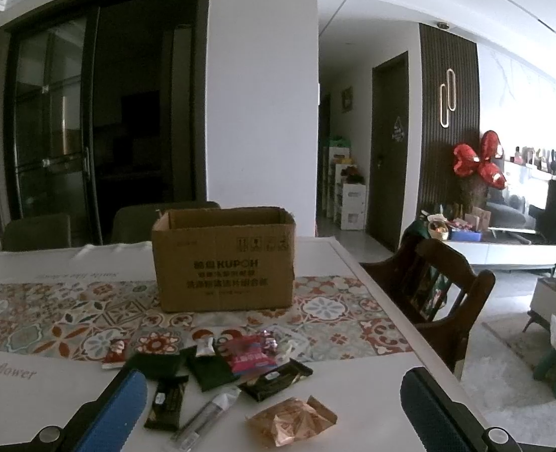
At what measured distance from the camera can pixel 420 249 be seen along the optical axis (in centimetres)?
77.5

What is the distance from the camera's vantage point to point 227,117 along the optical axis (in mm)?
1564

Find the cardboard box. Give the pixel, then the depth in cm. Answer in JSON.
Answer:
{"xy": [224, 262], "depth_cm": 48.7}

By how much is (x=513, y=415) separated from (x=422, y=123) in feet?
7.577

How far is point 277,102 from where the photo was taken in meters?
1.574

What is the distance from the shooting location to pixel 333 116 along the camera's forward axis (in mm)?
4712

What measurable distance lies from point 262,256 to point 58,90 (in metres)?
1.945

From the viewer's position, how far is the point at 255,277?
502 mm

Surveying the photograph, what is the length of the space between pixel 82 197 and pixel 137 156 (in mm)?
436

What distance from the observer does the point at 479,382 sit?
1193 millimetres

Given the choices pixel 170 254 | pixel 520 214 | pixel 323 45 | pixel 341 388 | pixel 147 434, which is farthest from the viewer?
pixel 323 45

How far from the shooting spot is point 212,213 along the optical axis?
1.996ft

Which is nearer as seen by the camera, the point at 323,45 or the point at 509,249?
the point at 509,249

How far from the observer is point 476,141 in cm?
245.9

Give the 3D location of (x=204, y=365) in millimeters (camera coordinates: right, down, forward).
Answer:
(-94, 173, 355)

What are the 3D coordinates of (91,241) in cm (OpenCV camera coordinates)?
(-119.6, 6.0, 173.9)

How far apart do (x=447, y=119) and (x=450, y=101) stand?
0.171m

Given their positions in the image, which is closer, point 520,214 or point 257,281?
point 257,281
